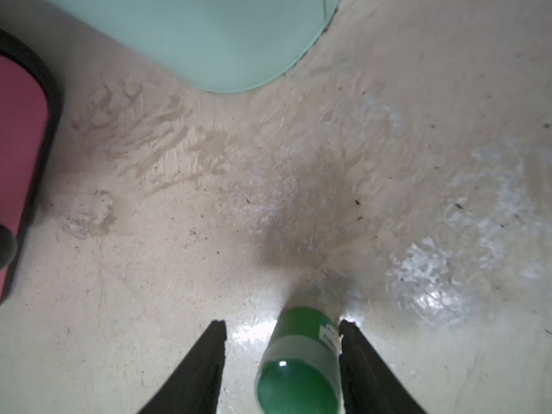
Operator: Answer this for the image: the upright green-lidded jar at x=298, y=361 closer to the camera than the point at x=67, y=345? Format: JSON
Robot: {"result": true}
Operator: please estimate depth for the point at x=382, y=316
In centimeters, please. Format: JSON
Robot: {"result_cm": 11.0}
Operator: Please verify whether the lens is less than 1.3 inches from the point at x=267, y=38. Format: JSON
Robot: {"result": false}
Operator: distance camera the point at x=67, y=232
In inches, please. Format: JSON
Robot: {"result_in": 6.1}
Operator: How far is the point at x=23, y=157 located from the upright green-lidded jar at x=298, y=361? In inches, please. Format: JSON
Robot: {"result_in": 6.8}
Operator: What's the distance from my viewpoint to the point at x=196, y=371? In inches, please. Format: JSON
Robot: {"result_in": 2.7}
